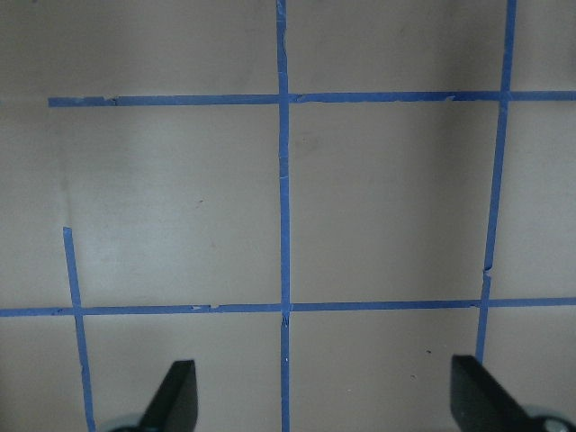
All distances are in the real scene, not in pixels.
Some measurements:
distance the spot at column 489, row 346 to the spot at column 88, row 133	20.8 inches
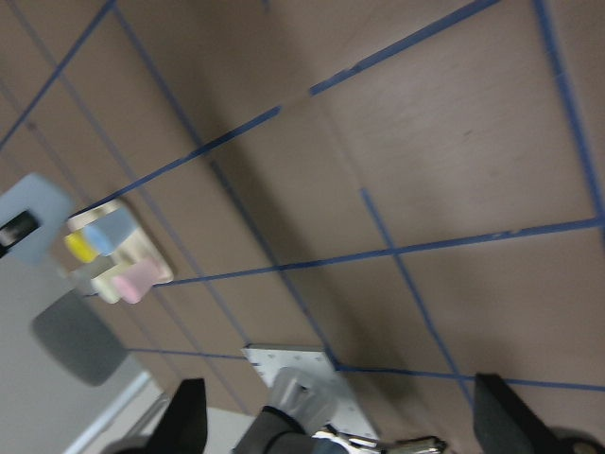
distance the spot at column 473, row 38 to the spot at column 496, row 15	1.0 inches
